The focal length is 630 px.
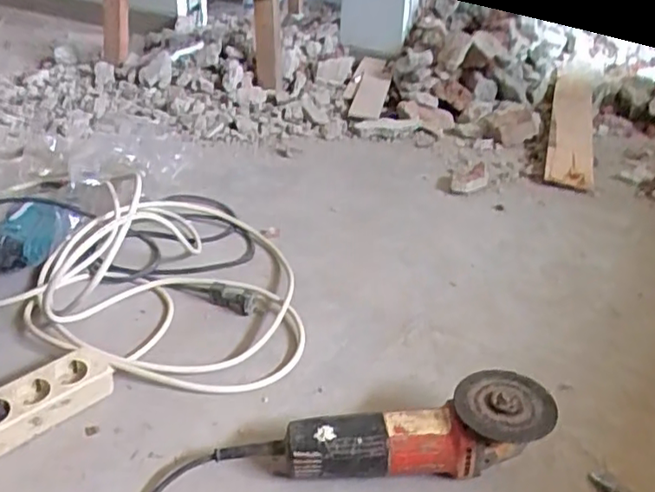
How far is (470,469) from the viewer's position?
0.636 metres

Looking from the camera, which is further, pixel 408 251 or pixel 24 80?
pixel 24 80

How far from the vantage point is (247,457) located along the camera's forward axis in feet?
2.138

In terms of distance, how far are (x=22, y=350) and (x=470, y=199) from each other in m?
0.837

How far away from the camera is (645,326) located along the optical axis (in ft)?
2.995

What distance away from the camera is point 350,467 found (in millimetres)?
627

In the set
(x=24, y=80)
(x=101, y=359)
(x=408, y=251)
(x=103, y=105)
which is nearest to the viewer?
(x=101, y=359)

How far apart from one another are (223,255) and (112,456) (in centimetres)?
40.6

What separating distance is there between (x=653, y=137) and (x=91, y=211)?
130.1 cm

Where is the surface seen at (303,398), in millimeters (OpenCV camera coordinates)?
(-29, 183, 758)

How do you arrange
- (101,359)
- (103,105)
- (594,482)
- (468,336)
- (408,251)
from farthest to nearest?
(103,105), (408,251), (468,336), (101,359), (594,482)

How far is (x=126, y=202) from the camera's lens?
1096 mm

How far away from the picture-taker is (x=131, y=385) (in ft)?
2.508

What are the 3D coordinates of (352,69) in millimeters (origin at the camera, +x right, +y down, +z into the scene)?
(71, -504, 1809)

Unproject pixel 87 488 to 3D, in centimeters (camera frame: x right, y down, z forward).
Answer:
(-24.3, 24.7, 64.3)

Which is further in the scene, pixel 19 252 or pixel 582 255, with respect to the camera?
pixel 582 255

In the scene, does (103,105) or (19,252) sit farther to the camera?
(103,105)

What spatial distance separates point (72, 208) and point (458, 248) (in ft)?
2.101

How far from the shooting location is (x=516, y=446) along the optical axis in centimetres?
63.6

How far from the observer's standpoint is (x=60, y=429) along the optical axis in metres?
0.702

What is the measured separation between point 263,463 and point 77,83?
1.340 metres

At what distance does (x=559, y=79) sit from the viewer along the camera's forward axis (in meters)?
1.795

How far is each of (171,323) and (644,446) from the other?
598mm
